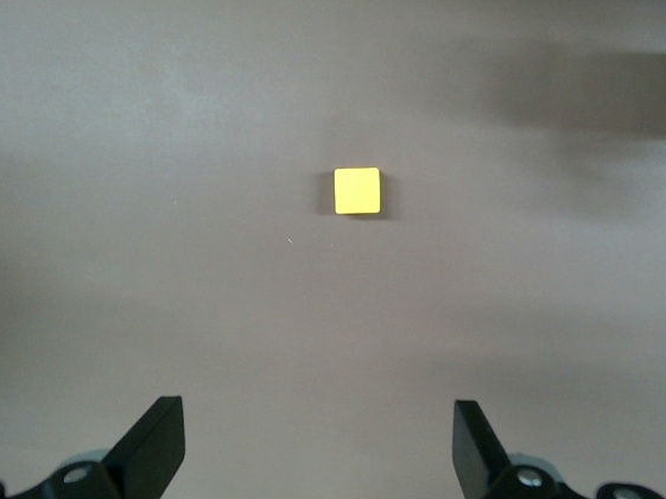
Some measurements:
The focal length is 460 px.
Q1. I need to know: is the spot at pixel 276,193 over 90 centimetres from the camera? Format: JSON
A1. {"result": false}

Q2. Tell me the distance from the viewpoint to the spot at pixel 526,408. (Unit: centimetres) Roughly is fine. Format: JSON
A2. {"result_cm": 58}

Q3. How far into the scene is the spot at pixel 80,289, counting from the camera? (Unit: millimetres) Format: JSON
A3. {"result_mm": 602}

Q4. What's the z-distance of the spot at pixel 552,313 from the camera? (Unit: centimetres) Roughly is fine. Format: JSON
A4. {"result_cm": 56}

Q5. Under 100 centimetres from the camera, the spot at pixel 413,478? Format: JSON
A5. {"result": true}

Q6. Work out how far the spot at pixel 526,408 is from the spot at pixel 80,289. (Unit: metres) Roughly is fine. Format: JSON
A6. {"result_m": 0.59}

